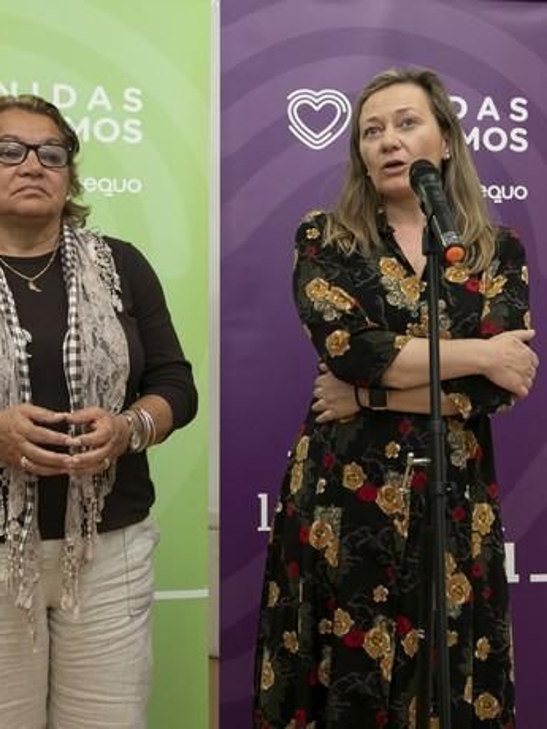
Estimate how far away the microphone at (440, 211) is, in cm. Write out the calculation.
Edge pixels: (420, 159), (452, 264)
Actual size across the view ~ 16.9 cm
Size in the image = sqrt((452 - 420)**2 + (264 - 159)**2) = 110 px
Focal length ~ 990 px
Distance from the camera = focal length * actual size / size in the image = 990 * 16.9 / 110 = 152.1 cm
